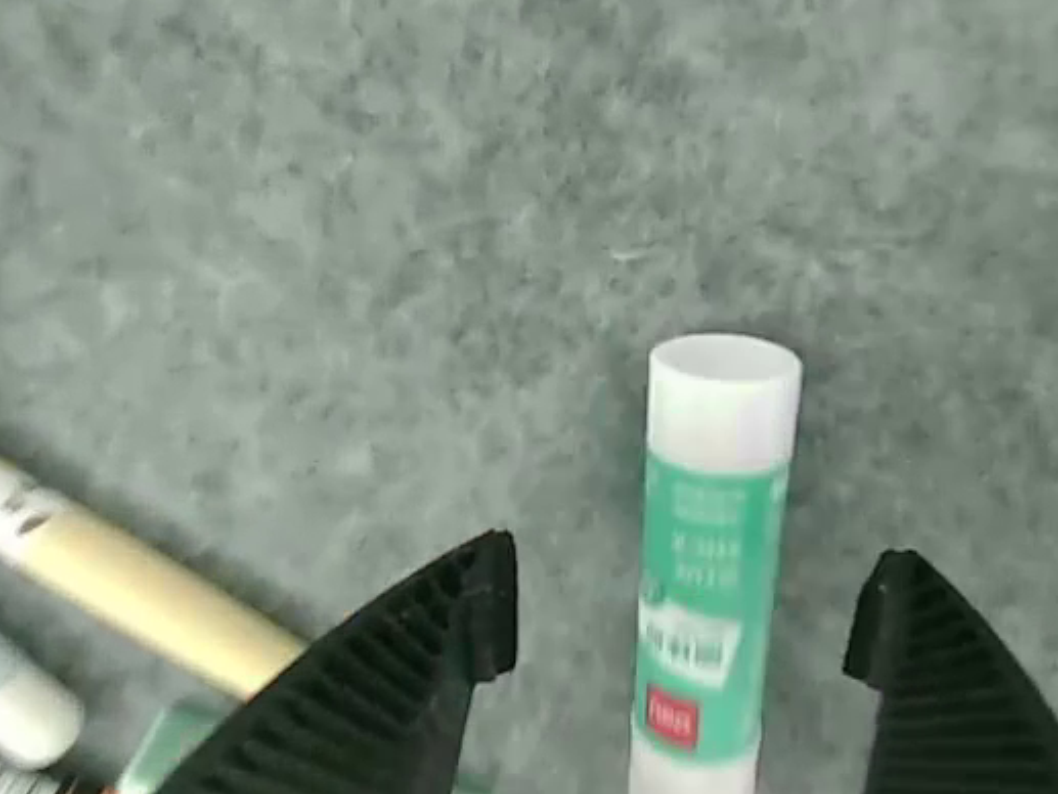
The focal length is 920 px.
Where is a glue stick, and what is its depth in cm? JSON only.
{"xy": [725, 391], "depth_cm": 11.9}
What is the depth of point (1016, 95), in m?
0.124
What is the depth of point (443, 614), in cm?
11.3
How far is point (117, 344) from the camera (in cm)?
13.3
